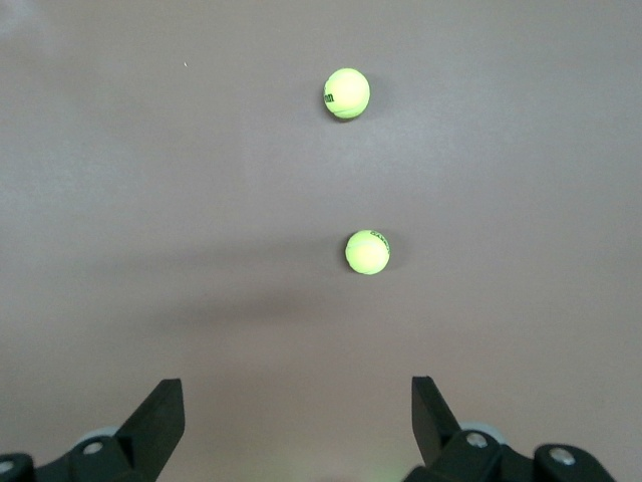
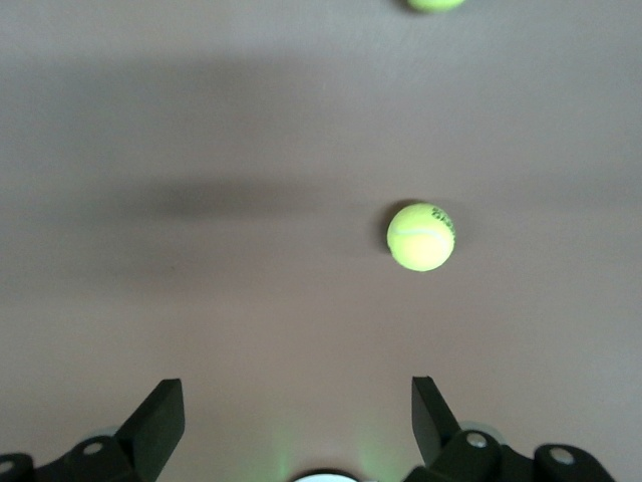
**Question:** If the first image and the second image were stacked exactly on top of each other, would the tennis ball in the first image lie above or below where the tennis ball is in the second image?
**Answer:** above

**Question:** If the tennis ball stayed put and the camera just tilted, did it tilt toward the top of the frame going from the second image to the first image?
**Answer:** no

